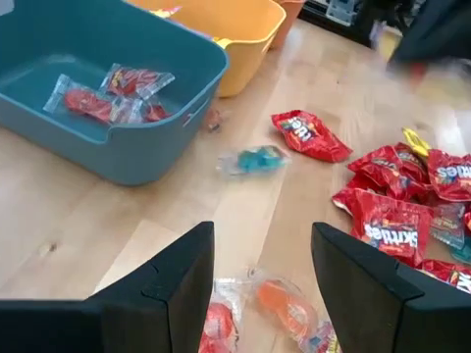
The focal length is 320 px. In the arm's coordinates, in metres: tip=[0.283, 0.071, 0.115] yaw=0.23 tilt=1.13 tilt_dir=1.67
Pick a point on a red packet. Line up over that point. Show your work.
Red packet: at (310, 138)
Going straight down, the gripper lands at: (207, 344)
Error right in the image ≈ 0.094 m
Error up in the image ≈ 0.205 m
Image right, in the arm's axes = (cos(yaw), sin(yaw)) = (cos(0.23), sin(0.23)) = (0.974, 0.228)
Image up, in the arm's axes = (-sin(yaw), cos(yaw)) = (-0.228, 0.974)
Move = error right × image right + error up × image up = 0.094 × (0.974, 0.228) + 0.205 × (-0.228, 0.974) = (0.045, 0.221) m
Goal = tip + move = (0.283, 0.071) + (0.045, 0.221) = (0.328, 0.292) m
Distance to move = √(0.045² + 0.221²) = 0.226 m
Lined up before moving (within 0.02 m)? 0.226 ≥ 0.02, so no
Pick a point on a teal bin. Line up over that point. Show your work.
Teal bin: at (5, 54)
Going straight down, the gripper lands at: (207, 344)
Error right in the image ≈ -0.208 m
Error up in the image ≈ 0.220 m
Image right, in the arm's axes = (cos(yaw), sin(yaw)) = (cos(0.23), sin(0.23)) = (0.974, 0.228)
Image up, in the arm's axes = (-sin(yaw), cos(yaw)) = (-0.228, 0.974)
Move = error right × image right + error up × image up = -0.208 × (0.974, 0.228) + 0.220 × (-0.228, 0.974) = (-0.253, 0.167) m
Goal = tip + move = (0.283, 0.071) + (-0.253, 0.167) = (0.030, 0.238) m
Distance to move = √((-0.253)² + 0.167²) = 0.303 m
Lined up before moving (within 0.02 m)? 0.303 ≥ 0.02, so no
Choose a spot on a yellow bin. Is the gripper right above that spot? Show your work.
Yellow bin: at (242, 21)
Going straight down, the gripper lands at: (207, 344)
Error right in the image ≈ 0.011 m
Error up in the image ≈ 0.381 m
Image right, in the arm's axes = (cos(yaw), sin(yaw)) = (cos(0.23), sin(0.23)) = (0.974, 0.228)
Image up, in the arm's axes = (-sin(yaw), cos(yaw)) = (-0.228, 0.974)
Move = error right × image right + error up × image up = 0.011 × (0.974, 0.228) + 0.381 × (-0.228, 0.974) = (-0.076, 0.374) m
Goal = tip + move = (0.283, 0.071) + (-0.076, 0.374) = (0.207, 0.445) m
Distance to move = √((-0.076)² + 0.374²) = 0.382 m
Lined up (within 0.02 m)? 0.382 ≥ 0.02, so no
